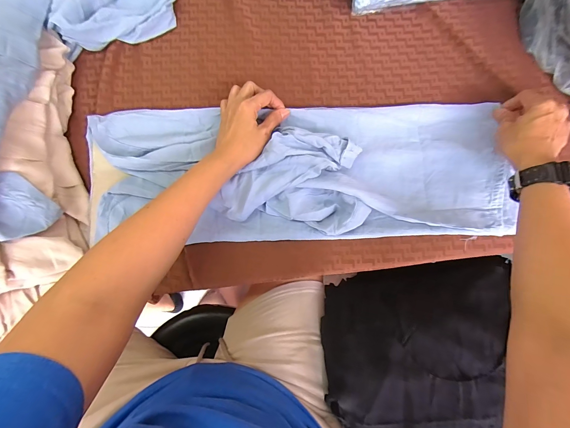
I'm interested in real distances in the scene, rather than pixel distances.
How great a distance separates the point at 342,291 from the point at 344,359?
121 millimetres

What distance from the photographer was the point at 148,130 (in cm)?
42.1

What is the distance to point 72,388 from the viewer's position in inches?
7.79

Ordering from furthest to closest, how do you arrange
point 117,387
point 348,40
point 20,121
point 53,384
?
point 348,40, point 117,387, point 20,121, point 53,384

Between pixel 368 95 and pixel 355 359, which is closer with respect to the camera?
pixel 355 359

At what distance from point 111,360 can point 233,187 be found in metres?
0.24

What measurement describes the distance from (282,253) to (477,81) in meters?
0.43

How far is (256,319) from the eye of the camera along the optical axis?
1.600ft

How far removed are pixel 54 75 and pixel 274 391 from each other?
0.57 metres

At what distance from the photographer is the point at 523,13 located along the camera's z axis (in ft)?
1.45

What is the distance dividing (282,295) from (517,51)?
56.6 cm

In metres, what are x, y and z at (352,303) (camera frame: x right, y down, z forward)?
(0.114, 0.152, 0.461)

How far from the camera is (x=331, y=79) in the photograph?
458 mm

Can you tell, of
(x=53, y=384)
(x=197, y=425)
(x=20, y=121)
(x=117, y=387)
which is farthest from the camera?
(x=117, y=387)

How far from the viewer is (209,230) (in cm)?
40.8

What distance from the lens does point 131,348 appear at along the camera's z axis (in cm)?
48.2

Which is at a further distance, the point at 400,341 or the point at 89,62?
the point at 89,62

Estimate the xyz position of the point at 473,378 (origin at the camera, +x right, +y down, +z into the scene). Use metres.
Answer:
(0.259, 0.226, 0.374)

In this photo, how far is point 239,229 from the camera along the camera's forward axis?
1.339ft

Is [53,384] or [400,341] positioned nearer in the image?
[53,384]

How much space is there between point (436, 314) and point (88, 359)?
43.3 cm

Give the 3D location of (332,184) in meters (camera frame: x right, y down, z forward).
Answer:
(0.068, -0.042, 0.389)

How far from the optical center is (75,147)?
0.42m
